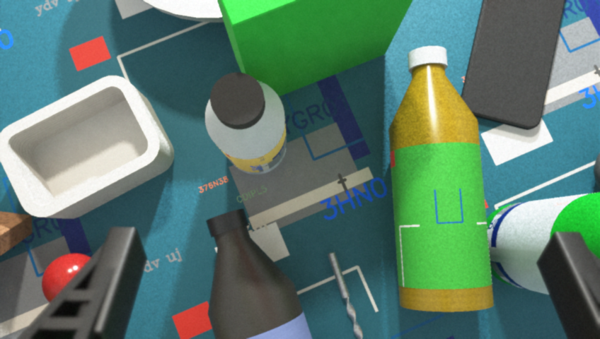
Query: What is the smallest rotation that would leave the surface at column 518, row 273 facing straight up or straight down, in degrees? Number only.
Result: 90
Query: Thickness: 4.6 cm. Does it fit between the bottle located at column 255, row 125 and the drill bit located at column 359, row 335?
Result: Yes.
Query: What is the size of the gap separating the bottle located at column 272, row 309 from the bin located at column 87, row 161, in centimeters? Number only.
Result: 5.9
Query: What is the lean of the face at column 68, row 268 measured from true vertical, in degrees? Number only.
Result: 55
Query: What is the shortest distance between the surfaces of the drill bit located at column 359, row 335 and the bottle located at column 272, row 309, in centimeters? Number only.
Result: 3.9
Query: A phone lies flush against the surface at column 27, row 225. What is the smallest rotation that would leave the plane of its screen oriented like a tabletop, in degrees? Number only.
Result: 90
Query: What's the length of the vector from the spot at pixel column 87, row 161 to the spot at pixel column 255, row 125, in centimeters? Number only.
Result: 18.7
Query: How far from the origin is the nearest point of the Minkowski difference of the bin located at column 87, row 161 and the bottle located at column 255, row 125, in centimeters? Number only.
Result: 4.4
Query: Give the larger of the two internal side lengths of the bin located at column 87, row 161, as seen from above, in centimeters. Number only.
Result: 9.4
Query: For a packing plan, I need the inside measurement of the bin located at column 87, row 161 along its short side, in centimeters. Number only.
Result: 6.0
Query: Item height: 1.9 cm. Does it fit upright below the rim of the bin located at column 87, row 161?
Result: Yes.
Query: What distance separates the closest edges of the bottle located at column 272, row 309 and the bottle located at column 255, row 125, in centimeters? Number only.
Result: 3.1
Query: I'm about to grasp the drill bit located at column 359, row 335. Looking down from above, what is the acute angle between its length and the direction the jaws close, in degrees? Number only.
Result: 71
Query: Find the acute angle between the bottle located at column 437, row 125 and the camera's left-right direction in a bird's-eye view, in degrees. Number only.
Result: 88
